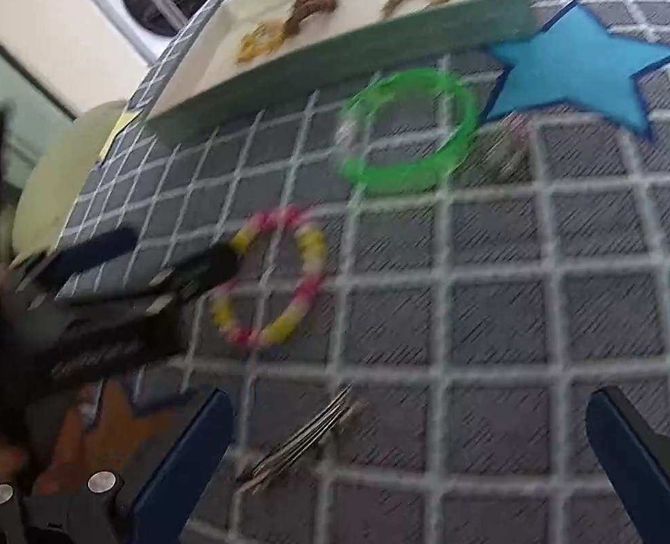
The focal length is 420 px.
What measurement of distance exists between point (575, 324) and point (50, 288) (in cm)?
24.9

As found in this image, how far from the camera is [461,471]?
4.95 inches

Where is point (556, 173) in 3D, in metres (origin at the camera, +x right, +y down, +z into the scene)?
(0.092, -0.042, 0.156)

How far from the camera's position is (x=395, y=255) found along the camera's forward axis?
17.4cm

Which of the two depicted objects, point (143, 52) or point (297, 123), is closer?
point (297, 123)

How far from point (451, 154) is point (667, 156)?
3.88 inches

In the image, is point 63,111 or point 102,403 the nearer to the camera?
point 102,403

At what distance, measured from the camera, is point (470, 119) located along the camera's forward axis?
17.5cm

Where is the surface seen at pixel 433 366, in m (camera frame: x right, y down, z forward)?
(0.035, 0.035, 0.147)

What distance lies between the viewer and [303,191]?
0.22m

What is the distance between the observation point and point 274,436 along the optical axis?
0.17 meters

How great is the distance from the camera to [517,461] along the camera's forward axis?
0.12 meters

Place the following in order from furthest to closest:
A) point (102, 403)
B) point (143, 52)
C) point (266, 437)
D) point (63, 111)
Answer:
point (143, 52) → point (63, 111) → point (102, 403) → point (266, 437)

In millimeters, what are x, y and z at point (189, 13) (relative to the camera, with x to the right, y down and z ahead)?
(-659, -1067, 1455)

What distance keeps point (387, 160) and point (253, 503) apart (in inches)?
6.67

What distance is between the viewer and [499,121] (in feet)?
0.59

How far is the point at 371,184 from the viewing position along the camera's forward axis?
197 mm

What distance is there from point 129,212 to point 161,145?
6.8 cm

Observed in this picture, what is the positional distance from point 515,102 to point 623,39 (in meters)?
0.09

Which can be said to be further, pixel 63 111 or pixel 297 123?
pixel 63 111

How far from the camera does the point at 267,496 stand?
154 millimetres

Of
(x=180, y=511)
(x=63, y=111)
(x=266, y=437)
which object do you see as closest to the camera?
(x=180, y=511)

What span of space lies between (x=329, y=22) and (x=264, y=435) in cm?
29.7
